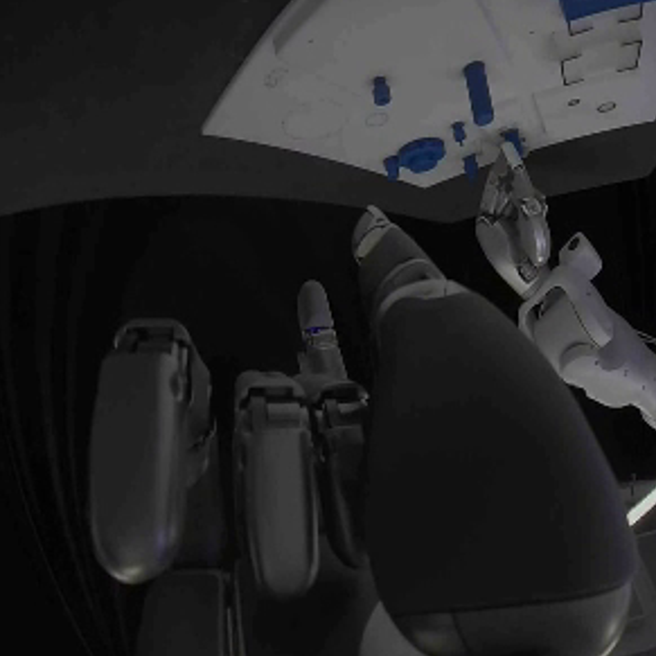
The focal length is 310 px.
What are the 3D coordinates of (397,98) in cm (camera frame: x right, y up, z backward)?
(5.2, 15.4, -22.1)

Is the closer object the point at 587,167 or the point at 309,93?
the point at 309,93

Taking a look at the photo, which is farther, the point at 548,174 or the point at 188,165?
the point at 548,174

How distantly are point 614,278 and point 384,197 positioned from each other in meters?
1.08

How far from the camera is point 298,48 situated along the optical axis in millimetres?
159

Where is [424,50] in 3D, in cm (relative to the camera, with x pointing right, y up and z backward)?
(5.8, 15.3, -16.7)

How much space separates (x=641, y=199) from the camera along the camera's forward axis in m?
0.76

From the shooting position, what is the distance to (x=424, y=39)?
0.516ft

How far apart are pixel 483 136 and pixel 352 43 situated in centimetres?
23.7

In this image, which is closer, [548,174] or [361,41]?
[361,41]

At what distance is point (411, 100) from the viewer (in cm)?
22.4

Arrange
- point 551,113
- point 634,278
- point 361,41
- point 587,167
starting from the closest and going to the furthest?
point 361,41 < point 551,113 < point 587,167 < point 634,278

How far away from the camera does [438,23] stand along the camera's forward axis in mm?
144

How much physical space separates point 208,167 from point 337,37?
0.698 feet

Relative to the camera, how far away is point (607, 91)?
18.0 cm

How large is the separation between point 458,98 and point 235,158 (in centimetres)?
23.4

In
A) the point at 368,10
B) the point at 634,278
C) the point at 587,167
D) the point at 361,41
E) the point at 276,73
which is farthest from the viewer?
the point at 634,278

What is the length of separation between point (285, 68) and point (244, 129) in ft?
0.26

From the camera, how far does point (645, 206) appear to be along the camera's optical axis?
0.76 meters

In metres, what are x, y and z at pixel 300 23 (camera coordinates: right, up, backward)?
(-0.022, 0.140, -0.145)

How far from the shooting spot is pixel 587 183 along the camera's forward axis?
1.619 ft

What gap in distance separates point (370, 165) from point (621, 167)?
0.53m

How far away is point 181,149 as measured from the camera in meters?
0.27
